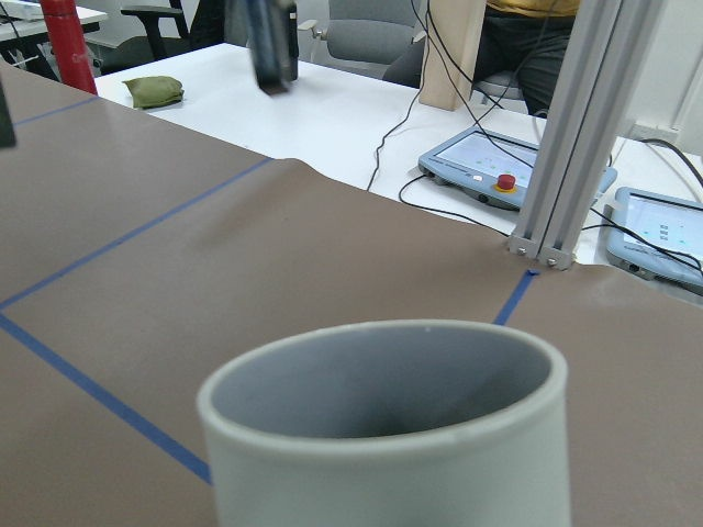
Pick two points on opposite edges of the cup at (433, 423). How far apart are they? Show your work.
True size ≈ 10.4 cm
Endpoints: (203, 423), (565, 423)
Size in pixels = 565 − 203 = 362 px
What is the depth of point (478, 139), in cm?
100.1
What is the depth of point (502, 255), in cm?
56.0
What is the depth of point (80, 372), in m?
0.41
